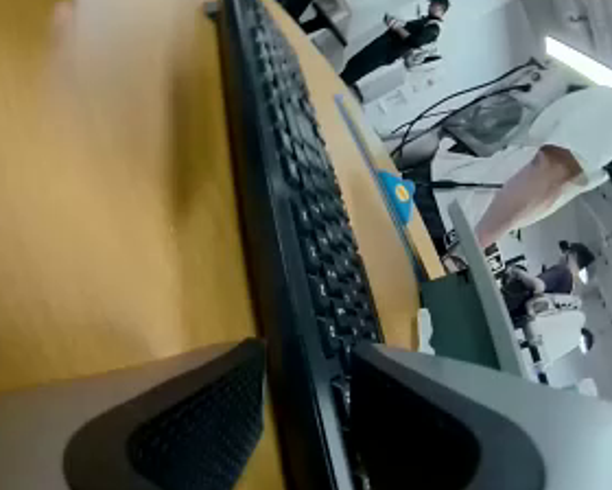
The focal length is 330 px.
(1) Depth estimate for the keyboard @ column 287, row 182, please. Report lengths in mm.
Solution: 177mm
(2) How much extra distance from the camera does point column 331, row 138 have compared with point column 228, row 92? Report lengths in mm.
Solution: 177mm
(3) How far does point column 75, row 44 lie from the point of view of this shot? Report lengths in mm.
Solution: 111mm
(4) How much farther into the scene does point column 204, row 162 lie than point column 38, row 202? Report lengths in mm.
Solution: 77mm
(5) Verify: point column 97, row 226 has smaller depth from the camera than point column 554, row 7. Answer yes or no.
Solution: yes
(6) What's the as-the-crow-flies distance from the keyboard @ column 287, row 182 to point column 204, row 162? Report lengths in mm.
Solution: 46mm
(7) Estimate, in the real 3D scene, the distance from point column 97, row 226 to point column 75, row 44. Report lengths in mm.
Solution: 85mm
